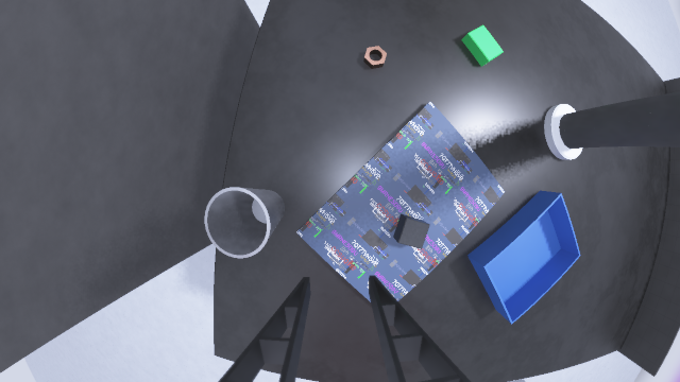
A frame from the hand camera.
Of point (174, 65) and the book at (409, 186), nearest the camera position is the book at (409, 186).
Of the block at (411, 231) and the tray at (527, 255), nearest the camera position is the block.
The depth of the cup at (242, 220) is 292 mm.
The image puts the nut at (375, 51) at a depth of 305 mm.
